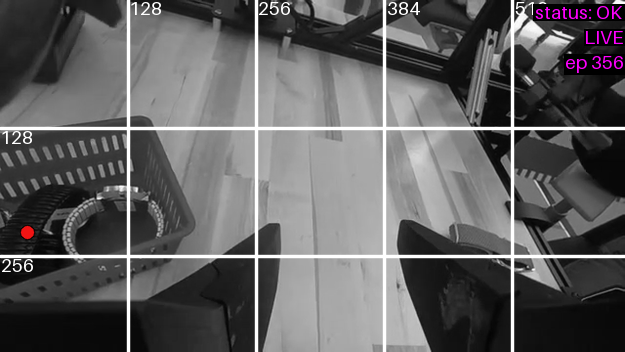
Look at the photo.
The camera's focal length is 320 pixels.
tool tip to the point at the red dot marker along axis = 7 cm
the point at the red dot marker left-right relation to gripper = Left
